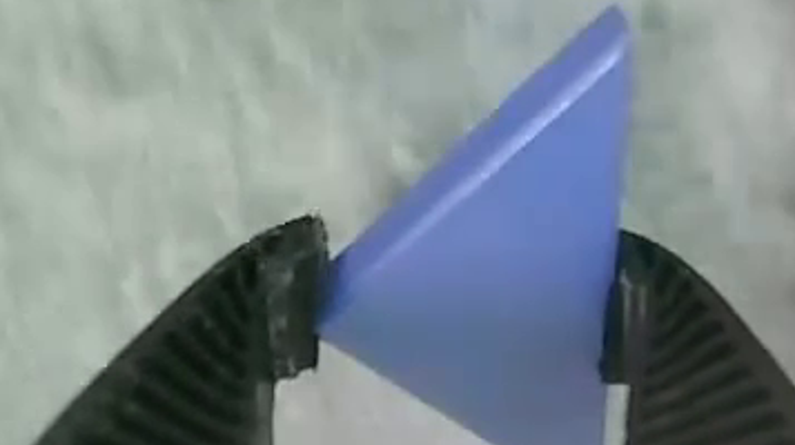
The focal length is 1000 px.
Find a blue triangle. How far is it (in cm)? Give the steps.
Location: (470, 294)
Endpoints: (361, 237), (614, 256)
Size in pixels = √((614 - 361)² + (256 - 237)²) = 254 px
Real size ≈ 3.0 cm
Depth = focal length · real size / size in pixels = 1000 · 3.0 / 254 = 11.8 cm
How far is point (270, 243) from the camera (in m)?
0.121
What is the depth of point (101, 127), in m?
0.140
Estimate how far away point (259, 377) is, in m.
0.102
